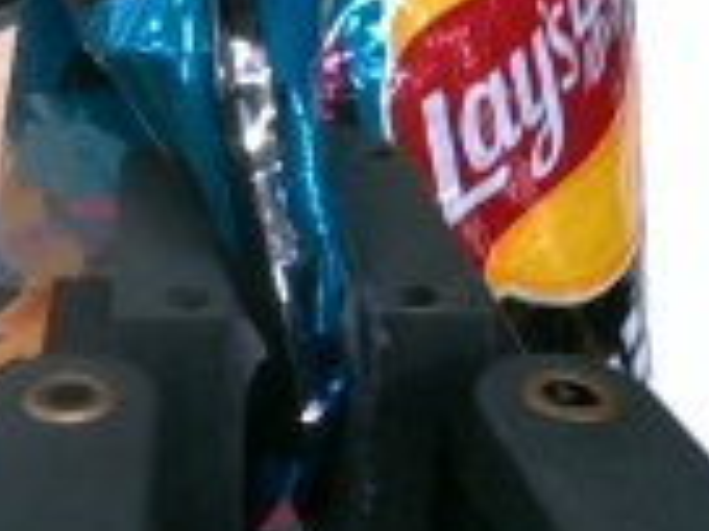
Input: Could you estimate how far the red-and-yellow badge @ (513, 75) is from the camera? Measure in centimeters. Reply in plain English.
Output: The red-and-yellow badge @ (513, 75) lies at roughly 12.5 centimeters from the camera.
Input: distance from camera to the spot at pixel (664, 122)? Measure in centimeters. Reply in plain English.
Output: Along the camera's viewing axis, the spot at pixel (664, 122) is 41.8 centimeters out.
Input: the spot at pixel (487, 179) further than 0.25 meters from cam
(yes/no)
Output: no
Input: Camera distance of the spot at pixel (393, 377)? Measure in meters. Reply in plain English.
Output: The camera sees the spot at pixel (393, 377) at a depth of 0.081 meters.
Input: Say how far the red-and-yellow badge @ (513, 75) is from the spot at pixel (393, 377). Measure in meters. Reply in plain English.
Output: The spot at pixel (393, 377) lies at a distance from the red-and-yellow badge @ (513, 75) of about 0.054 meters.
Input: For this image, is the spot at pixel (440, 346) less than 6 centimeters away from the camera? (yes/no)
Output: no
